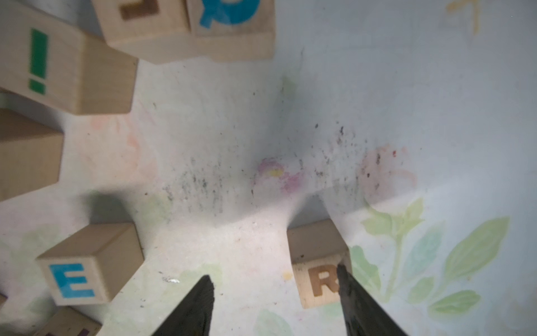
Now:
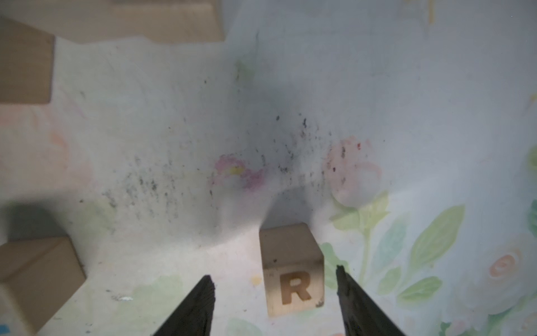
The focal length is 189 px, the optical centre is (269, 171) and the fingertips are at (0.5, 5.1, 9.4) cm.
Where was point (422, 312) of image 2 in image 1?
[456, 327]
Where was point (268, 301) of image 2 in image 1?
[300, 294]
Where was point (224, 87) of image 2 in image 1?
[270, 98]
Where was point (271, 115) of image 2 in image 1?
[310, 123]
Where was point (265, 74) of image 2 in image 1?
[307, 87]
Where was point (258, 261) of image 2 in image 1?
[288, 257]
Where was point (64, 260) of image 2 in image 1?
[130, 242]
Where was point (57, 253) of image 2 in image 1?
[126, 237]
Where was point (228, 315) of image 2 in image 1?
[259, 306]
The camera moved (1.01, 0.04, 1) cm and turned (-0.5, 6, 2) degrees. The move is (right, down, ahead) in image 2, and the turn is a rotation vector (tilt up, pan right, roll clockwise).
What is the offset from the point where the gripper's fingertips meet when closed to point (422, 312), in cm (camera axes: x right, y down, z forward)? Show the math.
Match in image 1: (456, 327)
Lens distortion: small
Without the rotation = (456, 327) rotated by (0.5, -6, -2) degrees = (424, 305)
Disparity in y = 305 - 312 = -7 px, too small to triangulate
Depth: about 15.9 cm
Right of the camera: about 13.0 cm
Down from the camera: about 11.1 cm
From the fingertips = (right, down, depth) - fingertips = (13.0, 11.1, 15.9) - (0.5, 5.1, 9.4) = (12.5, 6.0, 6.5) cm
Would closing now pinch that exact spot? no
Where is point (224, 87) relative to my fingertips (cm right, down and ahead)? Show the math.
Match in image 1: (270, 98)
Lens distortion: small
Without the rotation = (270, 98) rotated by (0.5, -6, -2) degrees = (248, 96)
Disparity in x = 248 - 224 = 24 px
Pixels from centre = 248 - 269 = -21 px
Depth = (focal length * move right - pixels from centre * move ahead) / disparity = (189 * 1.01 - (-21) * 1) / 24 = (190.89 - (-21)) / 24 = 211.89 / 24 = 8.8 cm
Right of the camera: about -2.1 cm
Down from the camera: about -3.7 cm
From the fingertips = (right, down, depth) - fingertips = (-2.1, -3.7, 8.8) - (0.5, 5.1, 9.4) = (-2.6, -8.8, -0.6) cm
Would closing now pinch that exact spot? no
